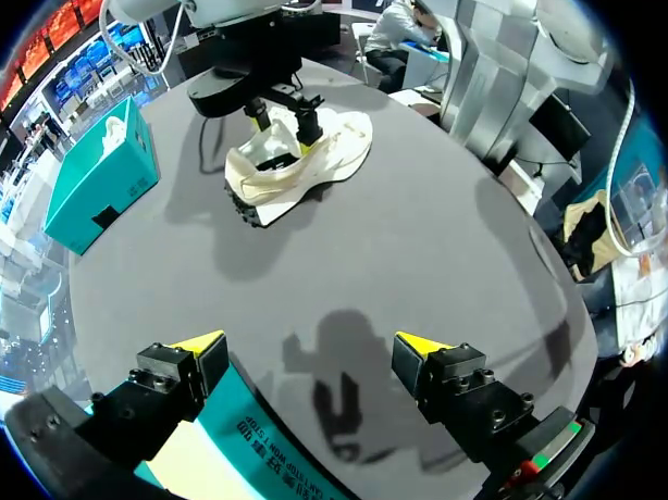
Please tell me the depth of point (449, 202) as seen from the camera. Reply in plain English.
14.5 inches from the camera.
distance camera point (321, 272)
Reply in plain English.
About 12.3 inches.
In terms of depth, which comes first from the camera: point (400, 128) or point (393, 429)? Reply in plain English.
Point (393, 429) is nearer.
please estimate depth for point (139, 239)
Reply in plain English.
Somewhere near 12.8 inches.
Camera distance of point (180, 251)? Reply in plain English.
Point (180, 251) sits about 12.5 inches away.
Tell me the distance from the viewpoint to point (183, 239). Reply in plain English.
I'd say 12.9 inches.
